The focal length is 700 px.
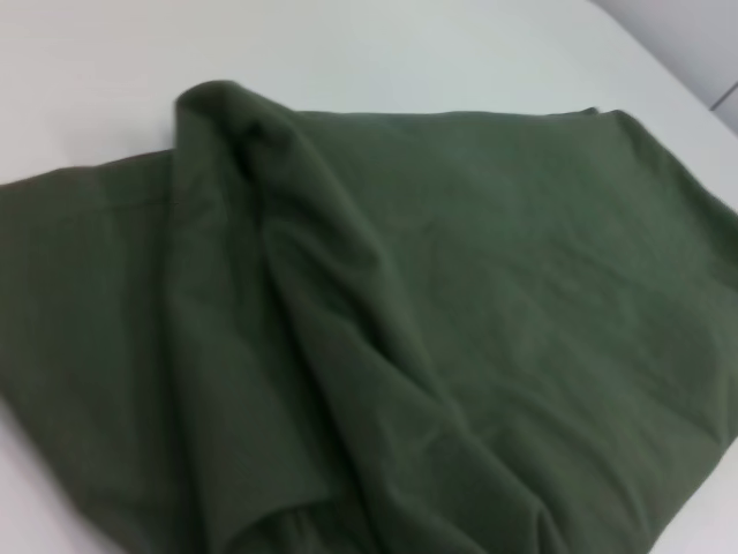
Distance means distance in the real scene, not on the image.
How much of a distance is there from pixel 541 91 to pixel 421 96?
0.563 ft

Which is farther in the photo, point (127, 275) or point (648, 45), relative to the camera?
point (648, 45)

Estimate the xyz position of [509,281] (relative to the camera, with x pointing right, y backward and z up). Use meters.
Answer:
(0.069, -0.329, 0.000)

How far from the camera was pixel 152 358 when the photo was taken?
21.3cm

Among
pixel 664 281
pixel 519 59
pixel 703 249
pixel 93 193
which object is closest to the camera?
pixel 93 193

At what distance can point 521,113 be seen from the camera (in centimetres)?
51.6

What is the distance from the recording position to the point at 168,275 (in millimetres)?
231

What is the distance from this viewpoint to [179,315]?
222 mm

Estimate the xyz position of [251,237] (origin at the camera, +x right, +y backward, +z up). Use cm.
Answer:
(-3.8, -24.7, 1.6)

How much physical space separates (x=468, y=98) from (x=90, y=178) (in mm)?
302

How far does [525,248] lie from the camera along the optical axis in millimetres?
357

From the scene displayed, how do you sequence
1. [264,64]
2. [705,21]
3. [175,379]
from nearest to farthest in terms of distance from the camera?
1. [175,379]
2. [264,64]
3. [705,21]

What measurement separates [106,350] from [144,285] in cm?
2.9

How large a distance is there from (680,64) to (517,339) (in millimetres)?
754

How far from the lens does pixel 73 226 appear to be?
0.753 ft

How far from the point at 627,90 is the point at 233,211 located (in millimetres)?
587

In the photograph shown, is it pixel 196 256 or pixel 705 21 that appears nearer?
pixel 196 256

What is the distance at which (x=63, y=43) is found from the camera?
0.294m

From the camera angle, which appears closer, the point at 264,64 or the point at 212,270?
the point at 212,270

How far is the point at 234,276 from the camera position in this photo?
23.8cm

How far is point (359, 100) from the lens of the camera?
0.396 metres

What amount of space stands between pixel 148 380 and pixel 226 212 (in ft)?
0.222

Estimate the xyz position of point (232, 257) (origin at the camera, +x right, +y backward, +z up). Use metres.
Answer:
(-0.044, -0.240, 0.008)
